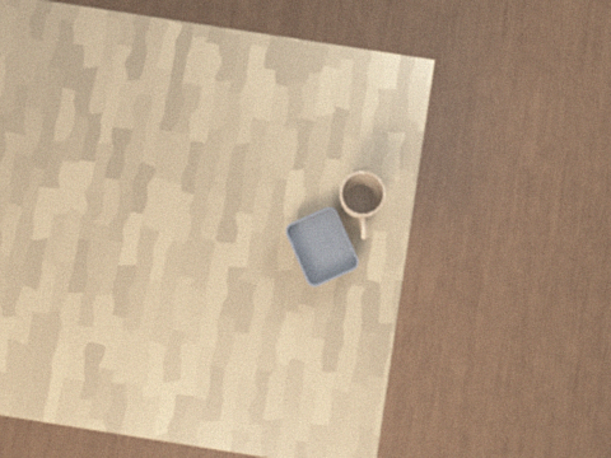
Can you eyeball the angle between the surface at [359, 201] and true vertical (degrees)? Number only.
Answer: 90
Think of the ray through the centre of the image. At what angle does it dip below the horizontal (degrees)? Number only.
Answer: 84
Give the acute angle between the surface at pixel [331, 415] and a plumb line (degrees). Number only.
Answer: 90
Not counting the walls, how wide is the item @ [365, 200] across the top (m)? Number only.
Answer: 0.068
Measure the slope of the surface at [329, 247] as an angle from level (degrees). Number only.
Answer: 0
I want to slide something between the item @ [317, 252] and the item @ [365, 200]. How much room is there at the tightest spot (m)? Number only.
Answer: 0.014
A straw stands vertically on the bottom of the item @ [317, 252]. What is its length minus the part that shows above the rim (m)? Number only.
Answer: 0.029
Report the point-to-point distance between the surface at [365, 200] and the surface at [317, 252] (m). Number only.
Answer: 0.129
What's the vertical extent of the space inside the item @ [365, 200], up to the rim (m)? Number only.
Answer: 0.077
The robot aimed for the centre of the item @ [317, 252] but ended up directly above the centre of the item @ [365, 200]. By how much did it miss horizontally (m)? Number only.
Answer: 0.110
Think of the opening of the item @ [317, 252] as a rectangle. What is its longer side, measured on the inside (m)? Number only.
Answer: 0.112
